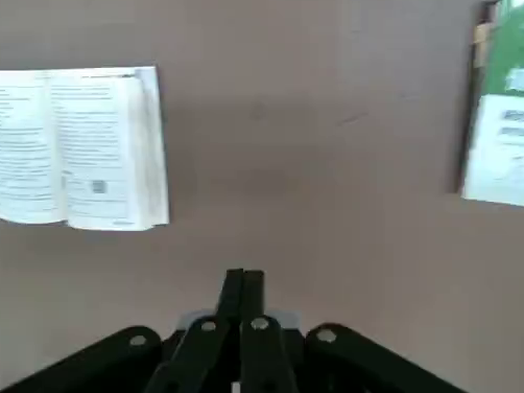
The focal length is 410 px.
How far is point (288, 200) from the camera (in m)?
0.580
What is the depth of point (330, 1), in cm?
51.3
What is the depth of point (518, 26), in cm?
44.3
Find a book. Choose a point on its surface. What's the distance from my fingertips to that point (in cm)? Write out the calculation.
Where the fingertips would meet: pixel (247, 286), depth ≈ 15.6 cm
Book: pixel (67, 142), depth ≈ 59.4 cm
Forward = object depth - fingertip depth = 59.4 - 15.6 = 43.8 cm
Right of the fingertips ≈ -29.0 cm
Down from the fingertips ≈ -5.8 cm
Total distance = √(forward² + right² + down²) = √(43.8² + (-29.0)² + (-5.8)²) = 52.8 cm
